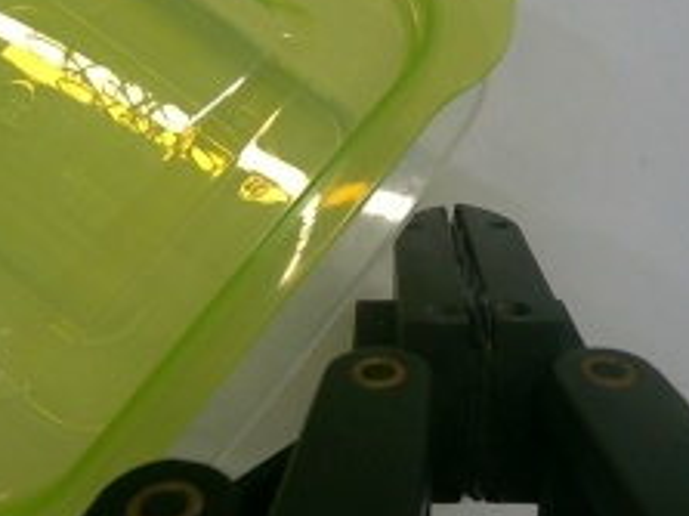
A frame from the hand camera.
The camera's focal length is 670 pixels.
How far is the container seen at <54, 165> from me, looking through this camera (centimeters)? Round it. Answer in JSON.
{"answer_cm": 13}
does the spot at pixel <489, 424> sit closer to the lens than the spot at pixel <295, 13> does
Answer in JSON.
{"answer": true}
From where the camera is, is the spot at pixel <461, 403> the more distant one compared to the spot at pixel <94, 366>? Answer in JSON.
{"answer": false}
How far away does the spot at pixel <545, 193> sit from the point where this was shot (centimeters)? Round it. Answer in JSON.
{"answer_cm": 14}
Give me the depth of the spot at pixel <13, 115>. In centimeters, please. Round it. Answer in JSON.
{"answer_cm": 13}
